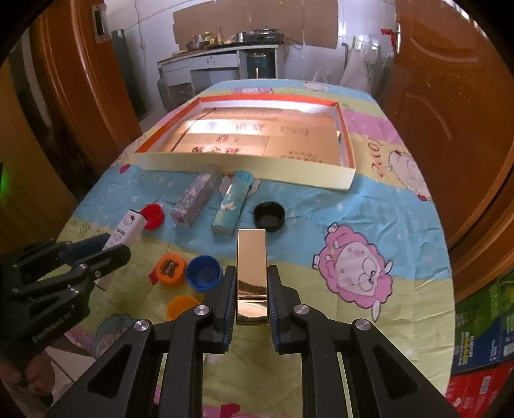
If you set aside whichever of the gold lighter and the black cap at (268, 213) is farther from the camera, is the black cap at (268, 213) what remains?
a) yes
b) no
b
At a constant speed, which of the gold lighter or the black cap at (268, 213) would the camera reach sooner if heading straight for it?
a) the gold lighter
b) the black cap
a
